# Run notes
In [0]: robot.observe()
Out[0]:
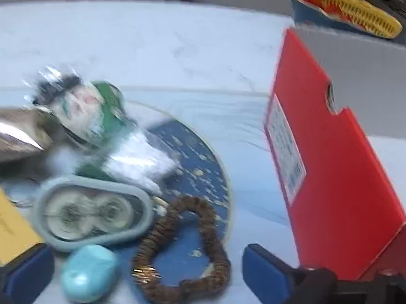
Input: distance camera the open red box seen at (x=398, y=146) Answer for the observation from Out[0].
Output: 328 millimetres
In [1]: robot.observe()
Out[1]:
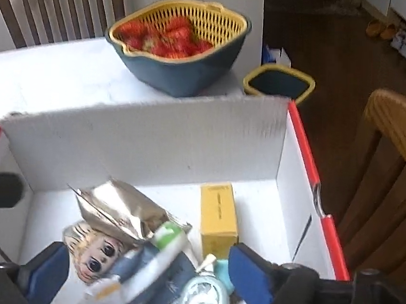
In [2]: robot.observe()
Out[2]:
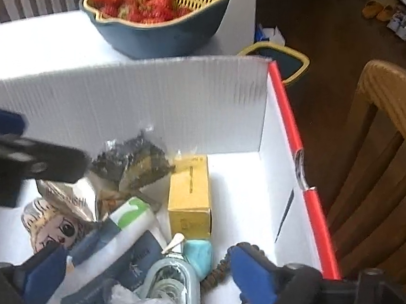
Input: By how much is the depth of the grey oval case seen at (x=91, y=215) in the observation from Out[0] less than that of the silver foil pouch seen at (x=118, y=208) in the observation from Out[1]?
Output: 61 millimetres
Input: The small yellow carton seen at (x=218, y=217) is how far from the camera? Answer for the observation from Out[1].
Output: 294 millimetres
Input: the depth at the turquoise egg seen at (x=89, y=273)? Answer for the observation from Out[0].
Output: 202 millimetres
